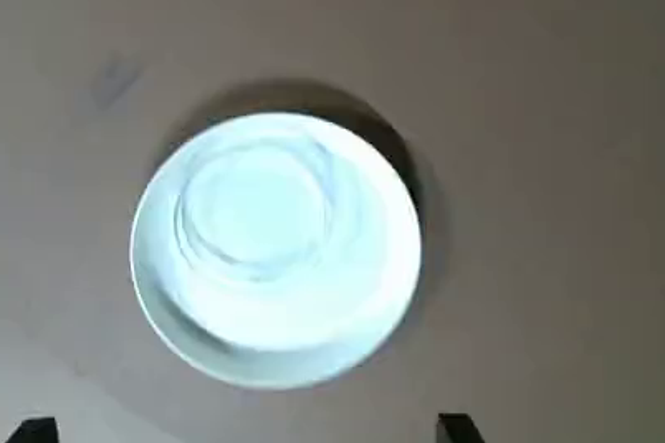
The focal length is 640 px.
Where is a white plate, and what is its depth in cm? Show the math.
Location: (277, 237)
Edge pixels: (131, 250), (421, 250)
Apparent span = 421 - 131 = 290 px
Actual span ≈ 19.2 cm
Distance = focal length · actual span / apparent span = 640 · 19.2 / 290 = 42.4 cm
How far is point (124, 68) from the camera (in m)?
0.395
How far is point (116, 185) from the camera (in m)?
0.415
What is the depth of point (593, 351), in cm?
46.8
